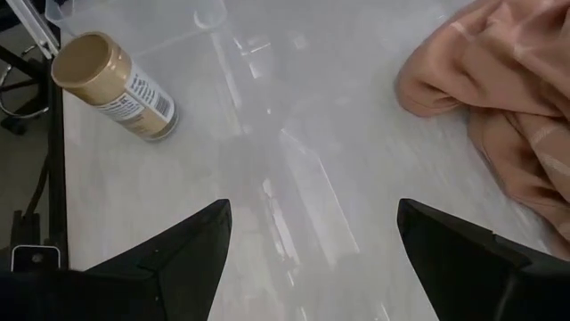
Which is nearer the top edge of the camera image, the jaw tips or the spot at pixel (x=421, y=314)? the jaw tips
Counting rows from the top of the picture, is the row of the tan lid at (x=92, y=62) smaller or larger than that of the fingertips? smaller
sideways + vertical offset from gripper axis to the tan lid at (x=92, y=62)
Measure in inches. left by 7.0 / up by 1.9
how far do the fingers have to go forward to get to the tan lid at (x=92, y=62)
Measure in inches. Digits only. 6.2
